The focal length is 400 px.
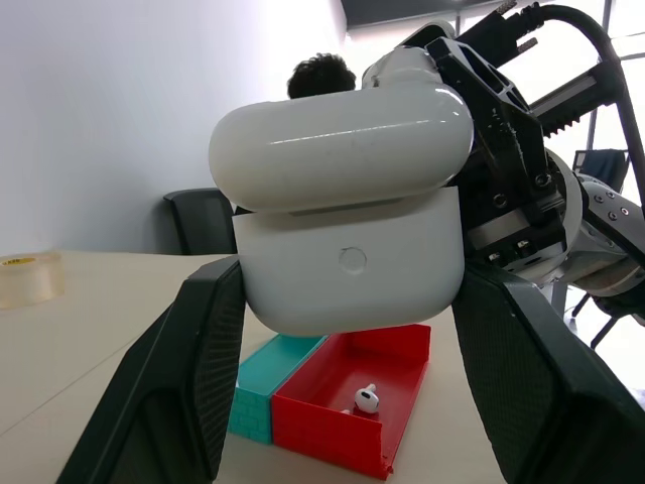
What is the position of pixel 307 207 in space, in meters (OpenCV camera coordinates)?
(-0.003, -0.007, 0.080)

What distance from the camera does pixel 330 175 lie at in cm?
7.4

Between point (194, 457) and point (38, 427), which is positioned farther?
point (38, 427)

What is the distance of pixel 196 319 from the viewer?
0.069 metres

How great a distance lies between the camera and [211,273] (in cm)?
8.6

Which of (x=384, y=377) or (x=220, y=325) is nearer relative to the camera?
(x=220, y=325)

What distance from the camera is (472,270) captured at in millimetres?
88

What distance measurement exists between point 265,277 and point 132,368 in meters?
0.033

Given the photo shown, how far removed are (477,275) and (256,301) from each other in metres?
0.049

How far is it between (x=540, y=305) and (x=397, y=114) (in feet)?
0.139

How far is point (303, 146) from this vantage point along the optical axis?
2.87 inches

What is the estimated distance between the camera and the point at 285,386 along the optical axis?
269 millimetres

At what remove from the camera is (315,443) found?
24.2 cm

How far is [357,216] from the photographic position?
0.276 feet

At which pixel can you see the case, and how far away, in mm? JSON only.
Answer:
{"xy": [347, 242], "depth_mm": 85}

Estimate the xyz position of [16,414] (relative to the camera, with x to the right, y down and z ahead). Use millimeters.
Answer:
(-229, 129, 297)

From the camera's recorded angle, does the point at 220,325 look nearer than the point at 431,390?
Yes

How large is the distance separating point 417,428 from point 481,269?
0.226 metres
